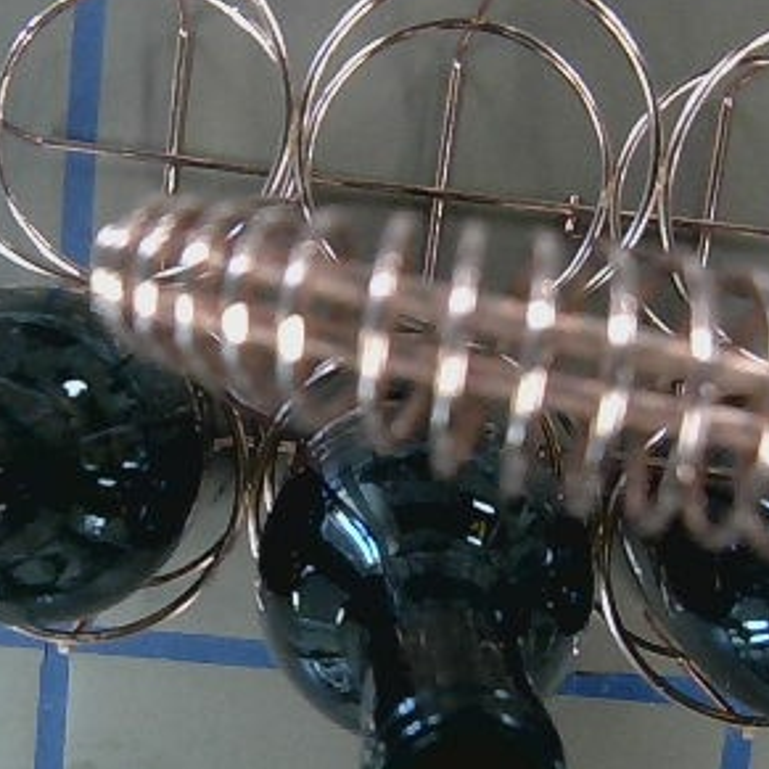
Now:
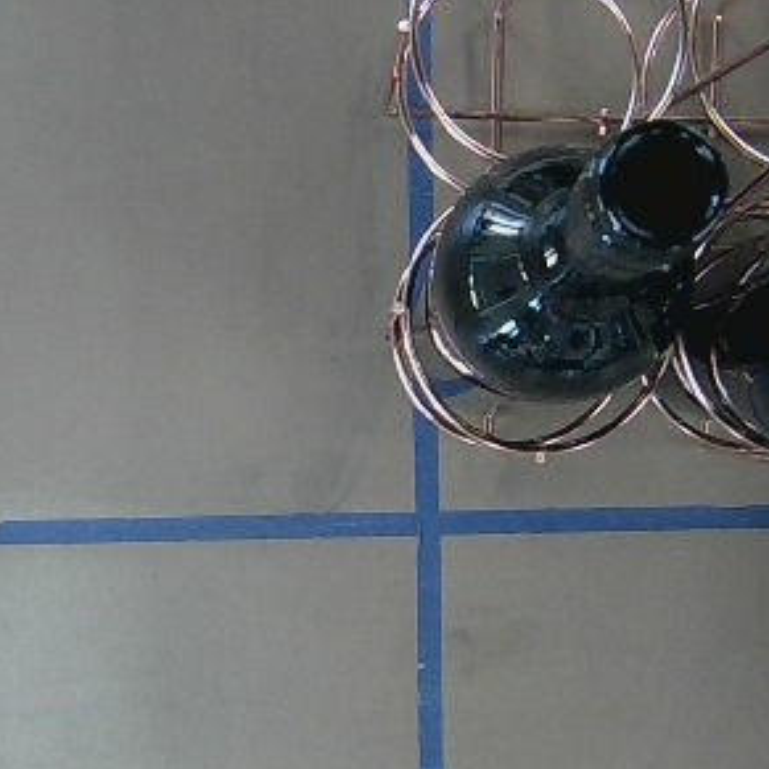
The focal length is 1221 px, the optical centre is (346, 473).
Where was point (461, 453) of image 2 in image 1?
hidden
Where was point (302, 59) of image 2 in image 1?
out of view
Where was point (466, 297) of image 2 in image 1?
out of view
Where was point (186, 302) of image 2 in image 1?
out of view
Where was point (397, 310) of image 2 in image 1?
hidden
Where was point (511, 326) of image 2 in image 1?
out of view
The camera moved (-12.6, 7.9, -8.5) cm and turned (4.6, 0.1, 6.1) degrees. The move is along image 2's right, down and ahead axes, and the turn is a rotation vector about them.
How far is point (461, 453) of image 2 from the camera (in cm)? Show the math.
Match in image 1: hidden, so can't triangulate
Depth by eye ≈ 49.8 cm
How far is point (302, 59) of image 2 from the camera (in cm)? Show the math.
Match in image 1: out of view, so can't triangulate
Depth by eye ≈ 49.0 cm
